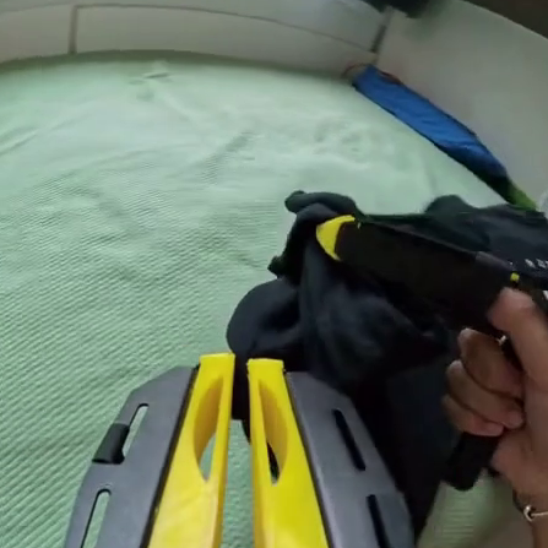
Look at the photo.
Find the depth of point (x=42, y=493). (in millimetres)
The depth is 210 mm.
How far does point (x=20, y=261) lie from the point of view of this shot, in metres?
0.369 m from the camera.
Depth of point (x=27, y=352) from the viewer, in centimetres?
29.2 cm.
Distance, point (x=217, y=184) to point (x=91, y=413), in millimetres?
The distance is about 426 mm.
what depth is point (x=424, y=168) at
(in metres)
Estimated at 0.995 m.
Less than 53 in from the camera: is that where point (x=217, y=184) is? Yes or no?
Yes.
